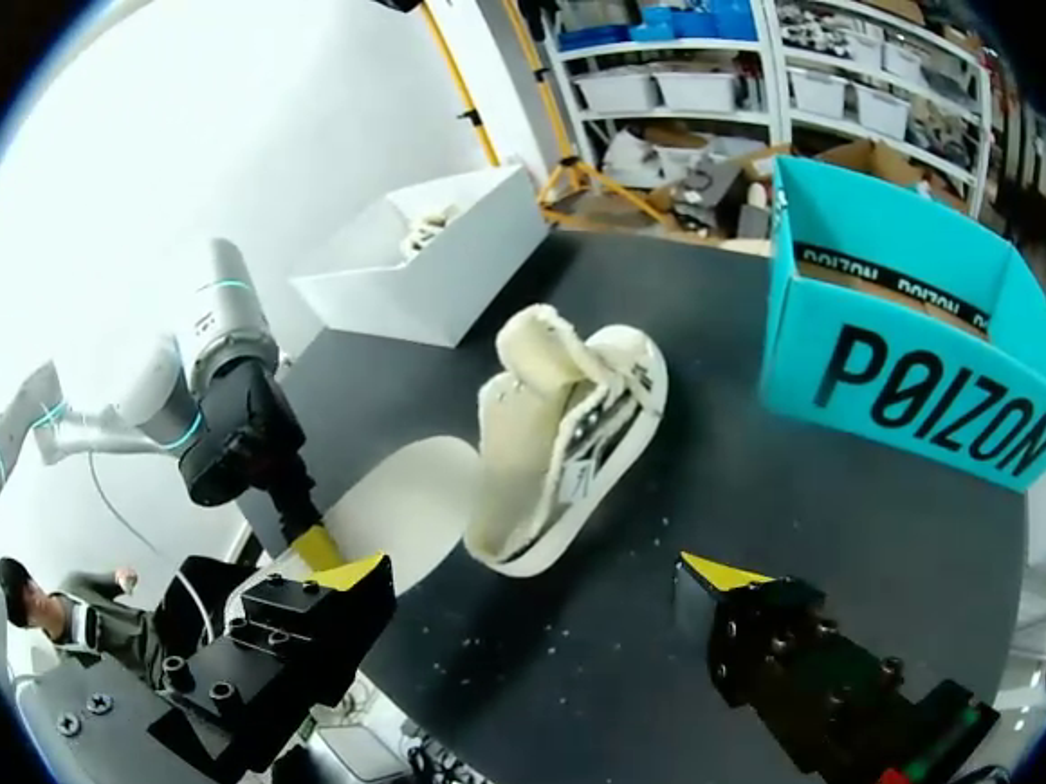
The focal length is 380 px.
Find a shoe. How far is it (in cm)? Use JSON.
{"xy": [572, 413], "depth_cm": 25.9}
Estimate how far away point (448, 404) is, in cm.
44.8
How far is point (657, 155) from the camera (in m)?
1.842
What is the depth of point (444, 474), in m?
0.267
